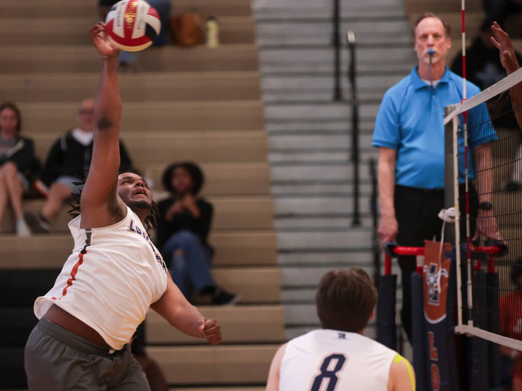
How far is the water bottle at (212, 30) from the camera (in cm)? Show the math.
Edges: (212, 17), (212, 48)
True size ≈ 38.8 cm
Size in pixels = 48 - 17 = 31 px
Focal length ≈ 1450 px
Depth = focal length · true size / size in pixels = 1450 · 38.8 / 31 = 1814.8 cm
